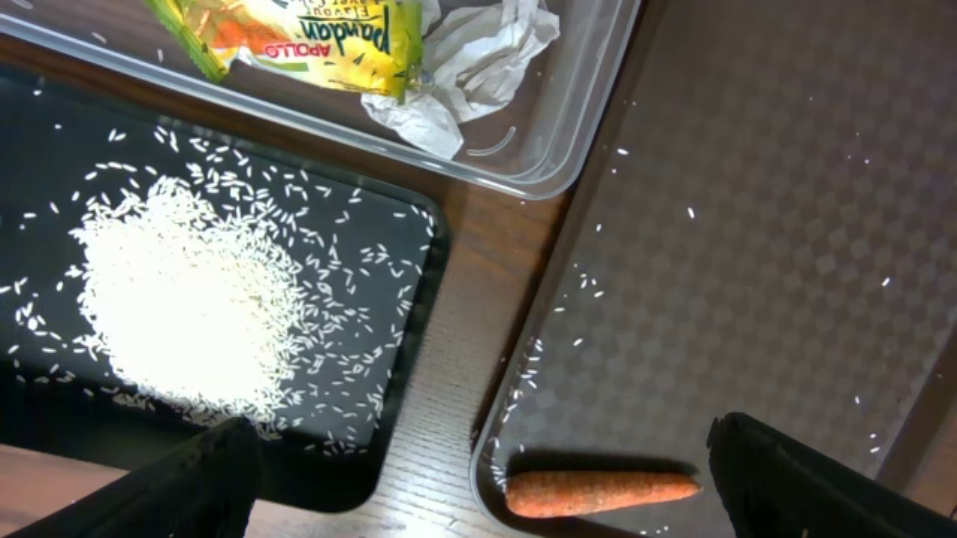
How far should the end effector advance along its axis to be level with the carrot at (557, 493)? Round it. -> Around 0.14m forward.
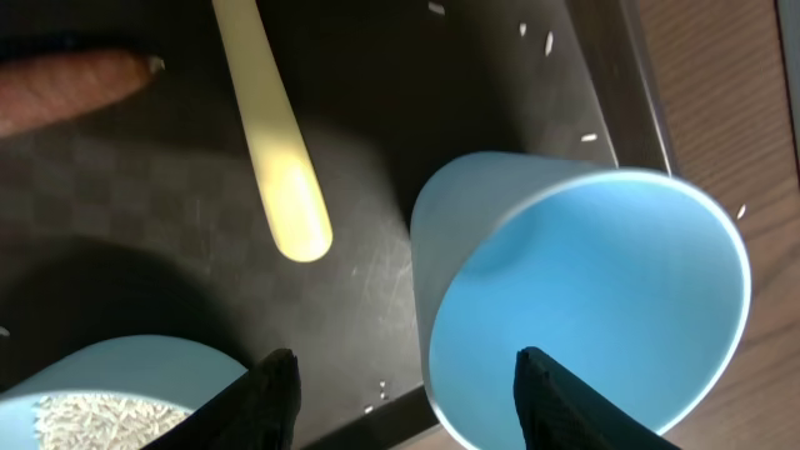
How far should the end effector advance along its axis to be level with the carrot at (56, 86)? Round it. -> Around 0.06m forward.
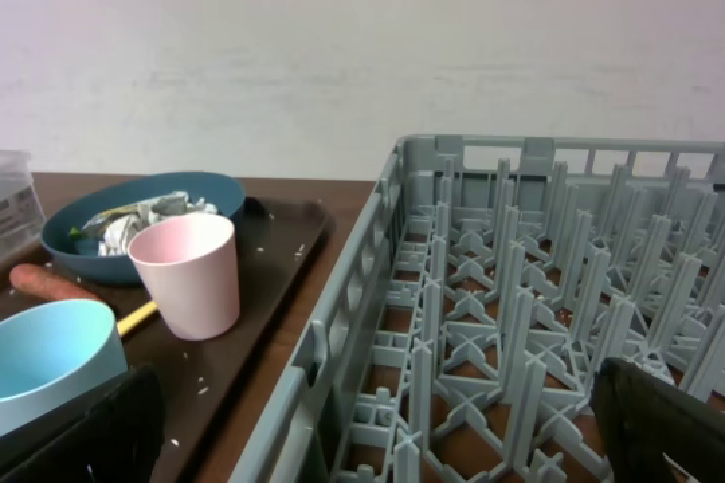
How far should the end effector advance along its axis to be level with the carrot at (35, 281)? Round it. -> Around 0.27m forward.
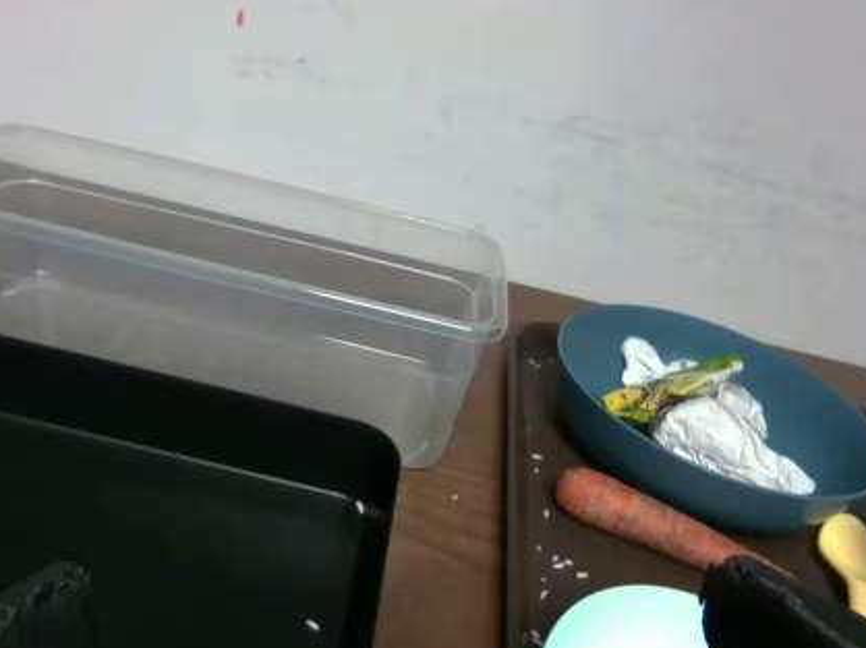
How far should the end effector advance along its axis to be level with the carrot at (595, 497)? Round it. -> Around 0.21m forward.
